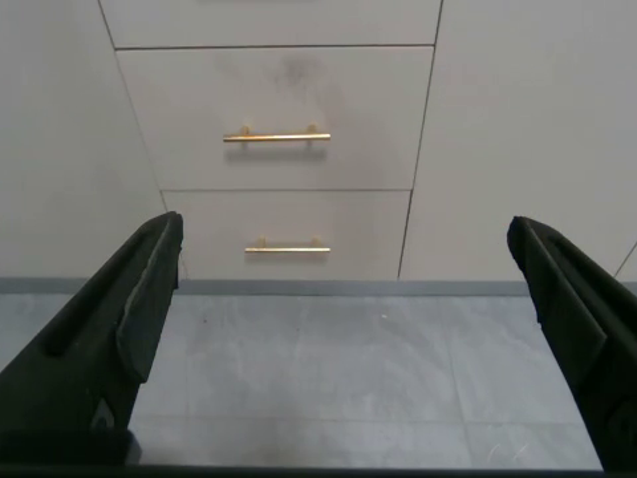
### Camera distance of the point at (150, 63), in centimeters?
roughly 57.4 cm

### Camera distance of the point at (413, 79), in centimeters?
roughly 59.6 cm

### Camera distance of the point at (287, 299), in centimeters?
roughly 94.2 cm

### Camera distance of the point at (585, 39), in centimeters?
roughly 56.4 cm

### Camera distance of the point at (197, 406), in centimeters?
roughly 80.6 cm

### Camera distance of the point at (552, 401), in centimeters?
roughly 79.1 cm

